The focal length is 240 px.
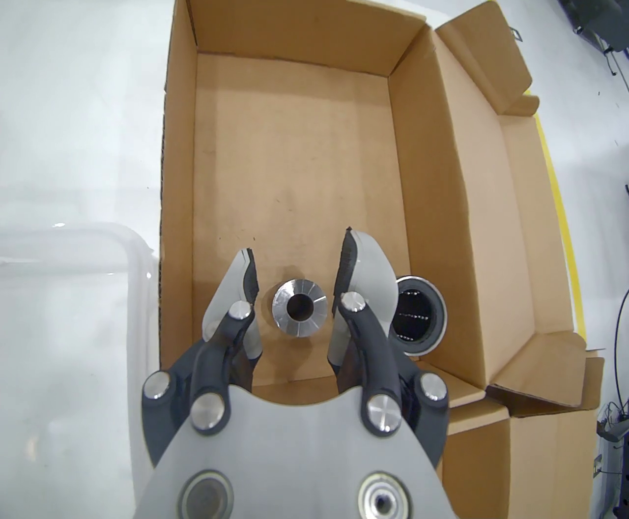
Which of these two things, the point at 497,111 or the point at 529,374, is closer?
the point at 529,374

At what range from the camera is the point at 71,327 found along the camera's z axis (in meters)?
0.169

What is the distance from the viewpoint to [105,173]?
19.0cm

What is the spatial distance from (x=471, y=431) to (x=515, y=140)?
37.3 cm

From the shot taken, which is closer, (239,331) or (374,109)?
(239,331)

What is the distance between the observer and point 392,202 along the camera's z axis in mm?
238

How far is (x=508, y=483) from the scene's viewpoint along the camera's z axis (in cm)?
15.6

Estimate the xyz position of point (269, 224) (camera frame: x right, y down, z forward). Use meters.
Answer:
(-0.033, -0.023, 0.209)

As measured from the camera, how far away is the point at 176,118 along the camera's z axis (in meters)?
0.156

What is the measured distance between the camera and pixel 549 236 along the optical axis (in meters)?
0.297

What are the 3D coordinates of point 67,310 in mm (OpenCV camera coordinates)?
(-182, 46, 170)

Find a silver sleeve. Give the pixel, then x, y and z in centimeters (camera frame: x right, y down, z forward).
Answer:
(300, 307), at (-0.5, 4.1, 16.9)

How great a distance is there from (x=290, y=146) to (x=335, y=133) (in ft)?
0.164

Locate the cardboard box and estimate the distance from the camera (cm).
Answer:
(295, 147), 22.4 cm

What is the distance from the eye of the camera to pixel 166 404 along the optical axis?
0.065 metres

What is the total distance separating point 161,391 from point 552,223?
1.497ft

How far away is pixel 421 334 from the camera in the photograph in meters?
0.156

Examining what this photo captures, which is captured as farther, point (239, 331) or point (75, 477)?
point (75, 477)

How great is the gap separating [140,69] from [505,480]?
1.538 ft
